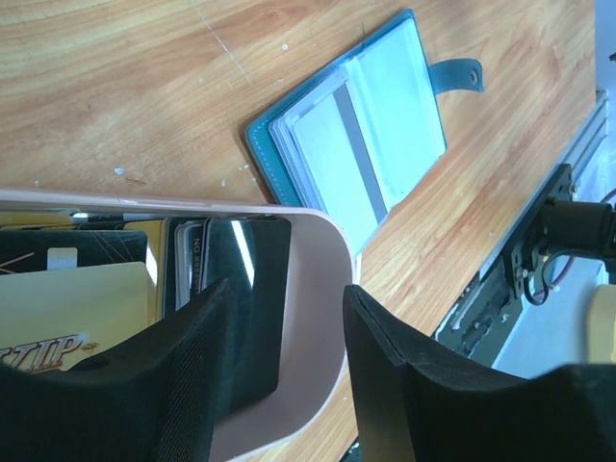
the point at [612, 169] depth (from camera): 72.4 centimeters.
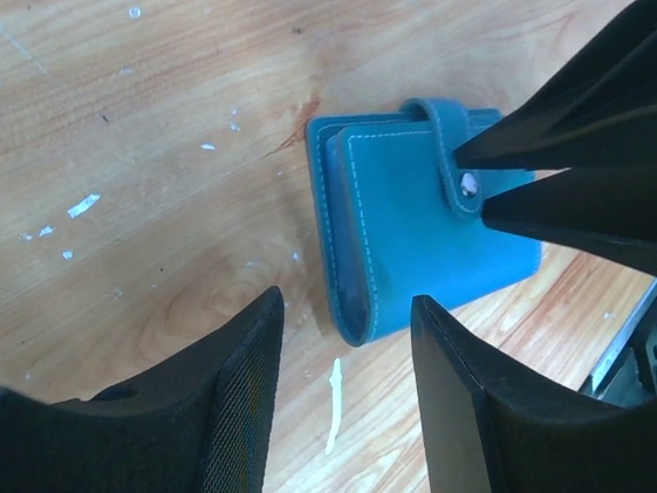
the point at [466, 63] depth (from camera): 21.7 centimeters.
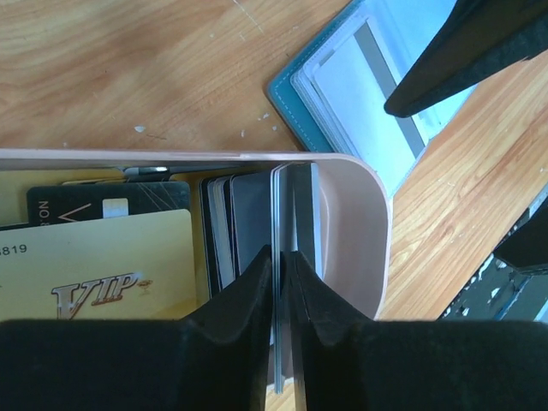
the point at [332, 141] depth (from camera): 19.3 centimeters.
